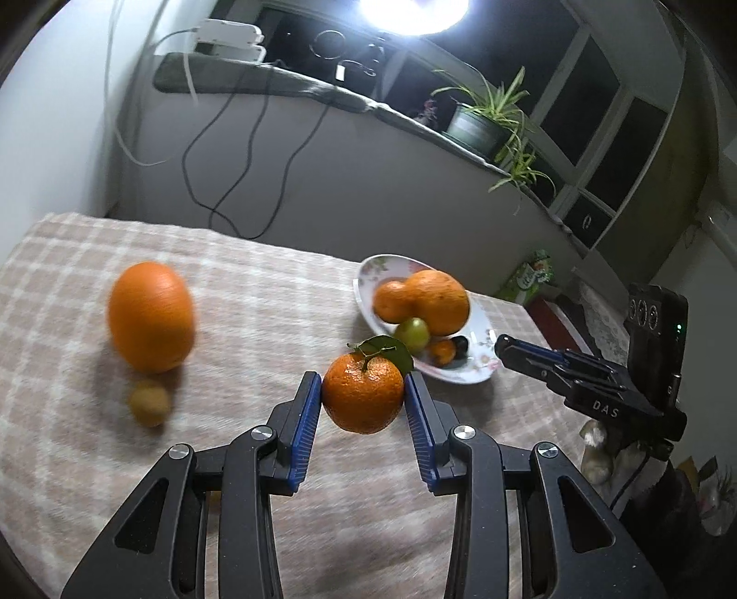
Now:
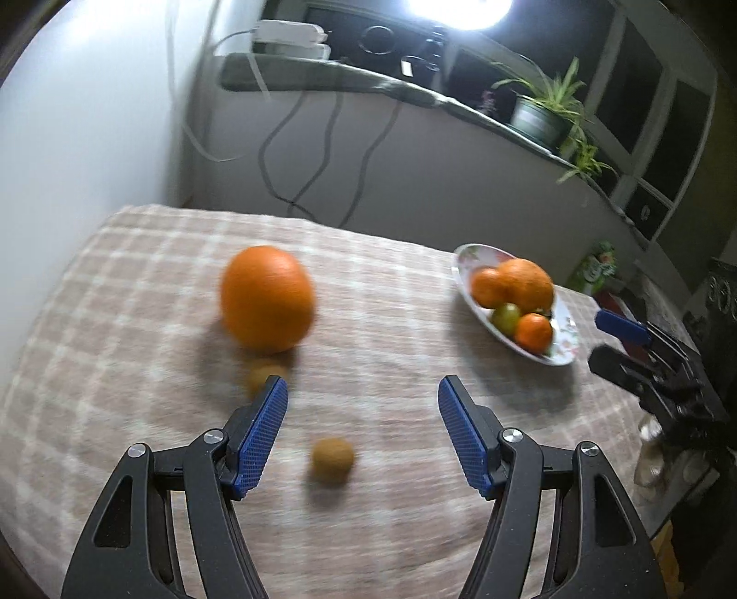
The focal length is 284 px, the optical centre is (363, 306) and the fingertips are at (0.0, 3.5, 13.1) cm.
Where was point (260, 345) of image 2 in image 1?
[142, 365]
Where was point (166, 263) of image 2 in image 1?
[75, 276]
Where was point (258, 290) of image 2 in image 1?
[137, 309]
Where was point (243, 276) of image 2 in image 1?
[125, 295]
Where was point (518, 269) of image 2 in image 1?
[429, 281]
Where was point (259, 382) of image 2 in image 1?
[140, 404]
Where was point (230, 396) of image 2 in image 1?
[120, 416]
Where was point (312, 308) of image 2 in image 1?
[194, 327]
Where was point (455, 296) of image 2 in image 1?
[356, 310]
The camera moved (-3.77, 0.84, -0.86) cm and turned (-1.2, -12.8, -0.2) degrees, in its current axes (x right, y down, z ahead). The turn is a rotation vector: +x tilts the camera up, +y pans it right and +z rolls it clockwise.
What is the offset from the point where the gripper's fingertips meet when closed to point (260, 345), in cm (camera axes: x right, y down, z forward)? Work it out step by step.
Same point in image 1: (142, 365)
Lens distortion: too large to triangulate
Depth by eye ≈ 16.5 cm
Right of the camera ≈ -6.3 cm
Down from the camera ≈ 2.4 cm
From the fingertips = (right, down, depth) − fingertips = (-6.3, 2.4, 16.5) − (0.0, 3.5, 13.1) = (-6.3, -1.1, 3.4) cm
Is that point where the fingertips would close? no
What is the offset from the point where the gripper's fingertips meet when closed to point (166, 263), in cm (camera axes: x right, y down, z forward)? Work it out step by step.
Same point in image 1: (75, 276)
Lens distortion: too large to triangulate
Depth by eye ≈ 20.9 cm
Right of the camera ≈ -17.7 cm
Down from the camera ≈ -3.9 cm
From the fingertips = (right, down, depth) − fingertips = (-17.7, -3.9, 20.9) − (0.0, 3.5, 13.1) = (-17.7, -7.4, 7.8) cm
Is that point where the fingertips would close? no
